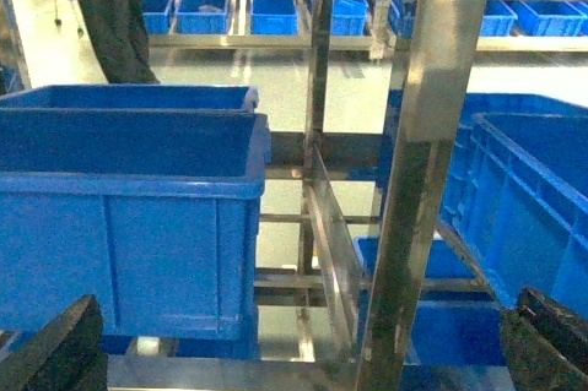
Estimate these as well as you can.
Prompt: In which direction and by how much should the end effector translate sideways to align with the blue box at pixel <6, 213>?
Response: Left 24.0 cm

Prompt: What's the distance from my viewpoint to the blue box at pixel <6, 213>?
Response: Approximately 44.4 cm

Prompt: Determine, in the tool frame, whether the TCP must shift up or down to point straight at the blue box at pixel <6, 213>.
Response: Down

